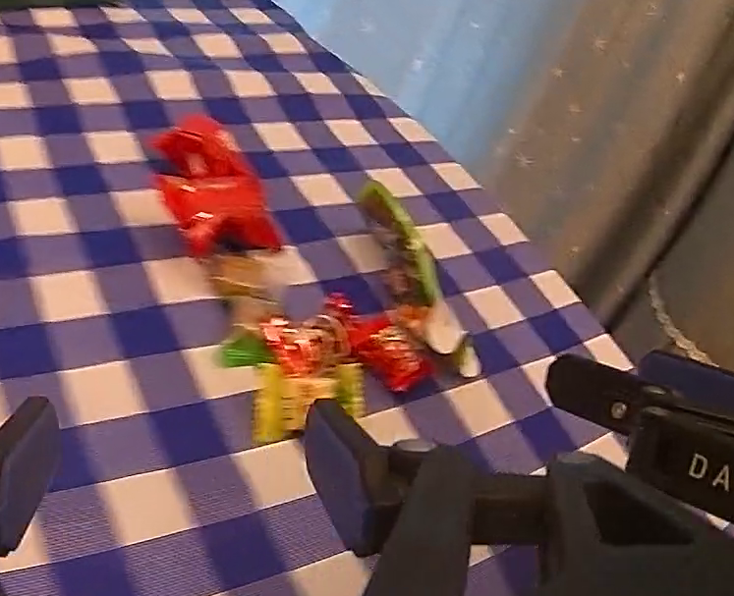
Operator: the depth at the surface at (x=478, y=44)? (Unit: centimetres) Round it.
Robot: About 105 centimetres
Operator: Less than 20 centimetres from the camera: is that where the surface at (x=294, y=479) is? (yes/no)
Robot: No
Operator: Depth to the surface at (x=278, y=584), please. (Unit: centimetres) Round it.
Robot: About 26 centimetres
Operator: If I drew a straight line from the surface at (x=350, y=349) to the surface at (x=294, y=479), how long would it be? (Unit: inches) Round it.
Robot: About 3 inches
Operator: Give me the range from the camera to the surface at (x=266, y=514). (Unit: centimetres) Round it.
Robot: About 27 centimetres
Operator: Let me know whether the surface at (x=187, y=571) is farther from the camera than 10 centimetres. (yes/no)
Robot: Yes
